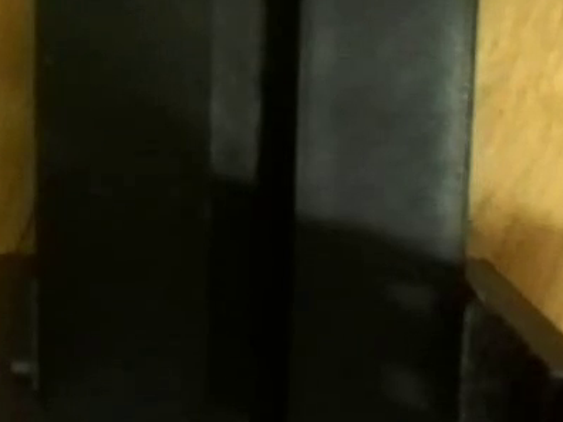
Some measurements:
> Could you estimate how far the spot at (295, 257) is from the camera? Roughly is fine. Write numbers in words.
one hundred sixty millimetres
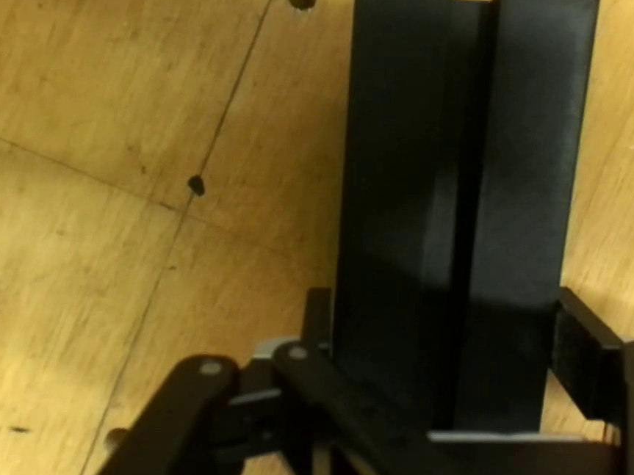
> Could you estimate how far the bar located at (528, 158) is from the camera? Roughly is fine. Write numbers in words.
one hundred forty millimetres
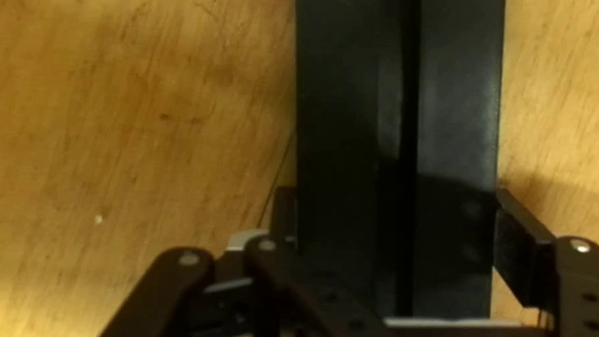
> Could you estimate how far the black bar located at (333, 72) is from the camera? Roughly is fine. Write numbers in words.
one hundred forty-seven millimetres
